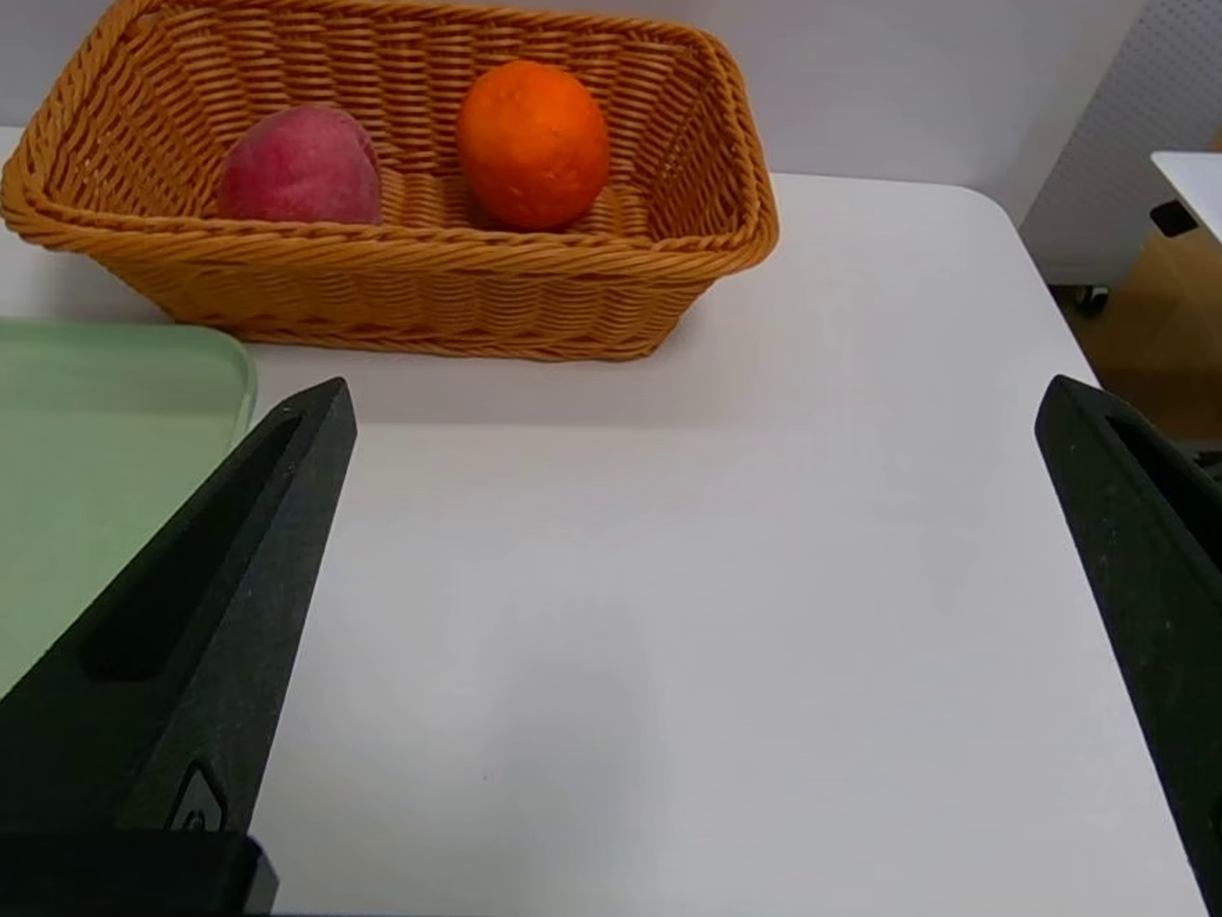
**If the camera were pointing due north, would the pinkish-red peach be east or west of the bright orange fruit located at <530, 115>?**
west

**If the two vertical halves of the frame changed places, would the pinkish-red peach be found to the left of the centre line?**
no

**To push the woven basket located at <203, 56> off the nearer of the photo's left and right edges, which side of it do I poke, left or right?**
right

